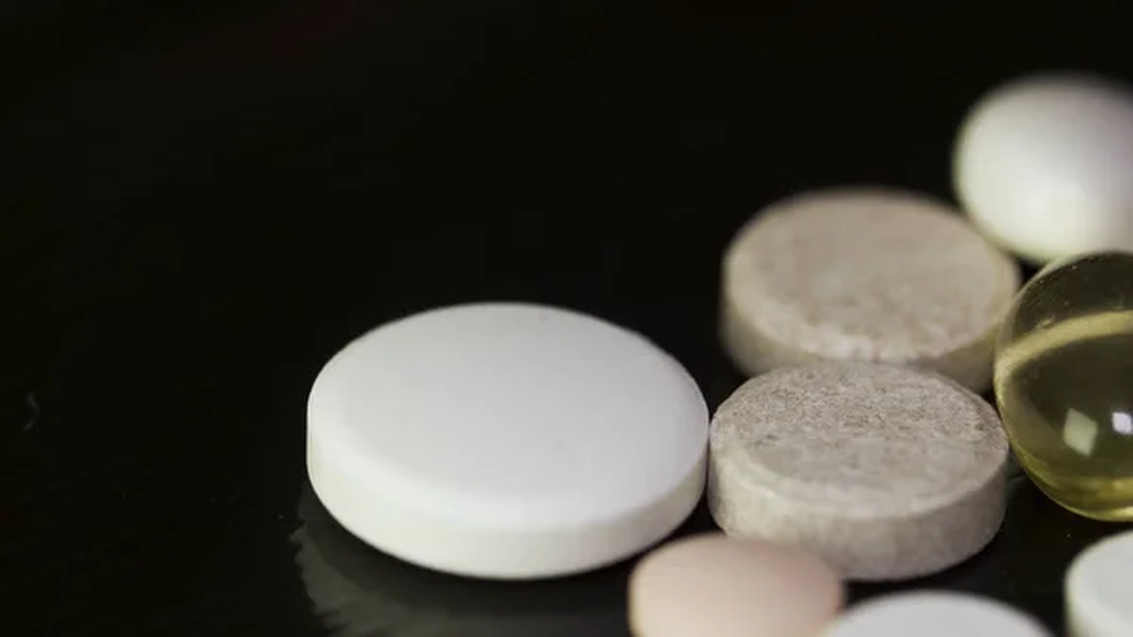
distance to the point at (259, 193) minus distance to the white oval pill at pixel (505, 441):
2.2 cm
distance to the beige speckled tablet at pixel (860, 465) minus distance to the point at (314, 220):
-2.2 cm
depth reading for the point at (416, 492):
8.8 cm
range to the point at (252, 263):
10.7 cm
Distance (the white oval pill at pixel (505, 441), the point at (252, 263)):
2.1 cm
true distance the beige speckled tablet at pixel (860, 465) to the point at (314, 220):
3.0 cm
